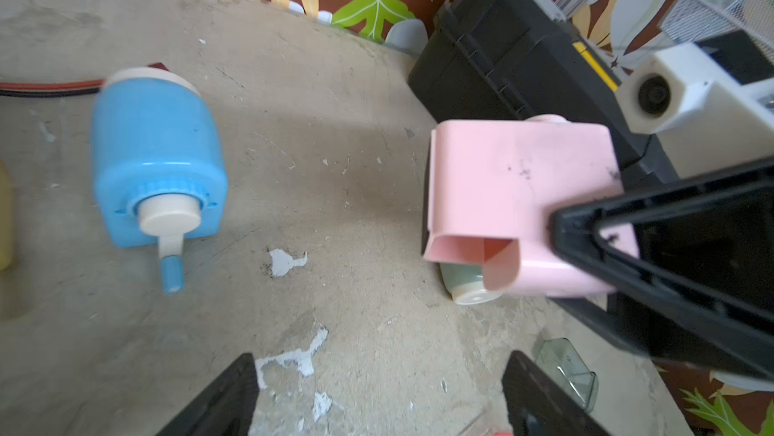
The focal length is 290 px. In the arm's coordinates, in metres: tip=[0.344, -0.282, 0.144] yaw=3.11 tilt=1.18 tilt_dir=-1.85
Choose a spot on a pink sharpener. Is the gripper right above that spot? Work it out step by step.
Pink sharpener: pixel (509, 171)
Where the gripper would land: (280, 400)
Gap right in the image ≈ 0.035 m
Gap up in the image ≈ 0.065 m
Image right, in the arm's axes = (cos(yaw), sin(yaw)) = (cos(3.11), sin(3.11)) = (-1.000, 0.032)
Image up, in the arm's axes = (-sin(yaw), cos(yaw)) = (-0.032, -1.000)
Move = gap right × image right + gap up × image up = 0.035 × (-1.000, 0.032) + 0.065 × (-0.032, -1.000) = (-0.037, -0.064) m
Target = tip + move = (0.344, -0.282) + (-0.037, -0.064) = (0.307, -0.346) m
Length of the move = √((-0.037)² + (-0.064)²) = 0.074 m
Lined up (within 0.02 m)? 0.074 ≥ 0.02, so no
